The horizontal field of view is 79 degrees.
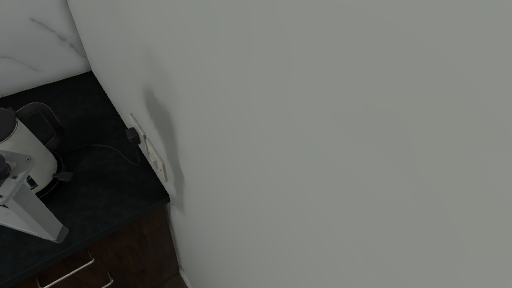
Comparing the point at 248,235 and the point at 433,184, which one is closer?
the point at 433,184

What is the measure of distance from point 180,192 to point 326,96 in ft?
1.918

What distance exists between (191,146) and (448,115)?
393mm

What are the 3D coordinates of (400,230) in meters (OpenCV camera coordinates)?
(0.087, 0.052, 0.187)

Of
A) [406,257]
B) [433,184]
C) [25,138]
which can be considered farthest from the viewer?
[25,138]

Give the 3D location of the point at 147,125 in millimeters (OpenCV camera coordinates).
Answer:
(-246, -42, 703)

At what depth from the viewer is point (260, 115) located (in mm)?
267

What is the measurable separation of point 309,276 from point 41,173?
74.6cm

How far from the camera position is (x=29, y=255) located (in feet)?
2.379

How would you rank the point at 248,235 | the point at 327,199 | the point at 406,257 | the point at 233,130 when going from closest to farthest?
the point at 406,257
the point at 327,199
the point at 233,130
the point at 248,235

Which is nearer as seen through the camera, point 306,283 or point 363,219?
point 363,219

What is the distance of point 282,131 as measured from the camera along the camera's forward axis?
0.818 feet

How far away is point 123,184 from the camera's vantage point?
2.837 feet

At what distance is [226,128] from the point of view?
340 mm

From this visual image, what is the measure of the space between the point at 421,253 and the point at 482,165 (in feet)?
0.242

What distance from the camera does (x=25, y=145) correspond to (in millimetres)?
714

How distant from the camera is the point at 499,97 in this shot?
0.381 ft

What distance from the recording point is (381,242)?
20.6 cm

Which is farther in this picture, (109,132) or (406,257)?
(109,132)

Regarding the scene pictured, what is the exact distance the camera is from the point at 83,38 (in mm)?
965

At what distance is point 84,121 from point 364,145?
1.005 meters

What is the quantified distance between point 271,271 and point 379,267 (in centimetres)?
22.5

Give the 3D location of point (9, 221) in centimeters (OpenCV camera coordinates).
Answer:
(-37.6, 11.8, 47.3)
